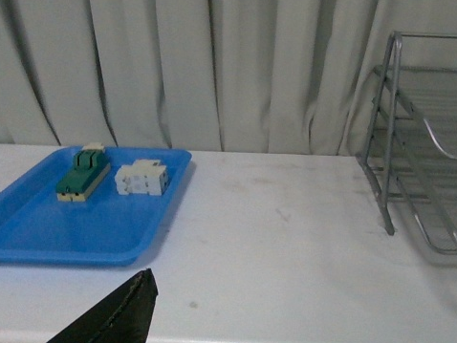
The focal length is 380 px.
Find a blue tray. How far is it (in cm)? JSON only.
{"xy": [23, 237], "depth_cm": 53.8}
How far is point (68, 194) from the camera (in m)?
0.61
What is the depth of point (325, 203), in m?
0.64
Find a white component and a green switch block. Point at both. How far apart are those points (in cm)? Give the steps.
White component: pixel (141, 177), depth ~ 62.6 cm
Green switch block: pixel (83, 171), depth ~ 64.4 cm
Gap across the image ~ 10.5 cm
Depth gap = 64.4 - 62.6 = 1.8 cm
Total distance = sqrt(gap across the image**2 + depth gap**2) = sqrt(10.5**2 + 1.8**2) = 10.7 cm
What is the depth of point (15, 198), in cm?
59.2
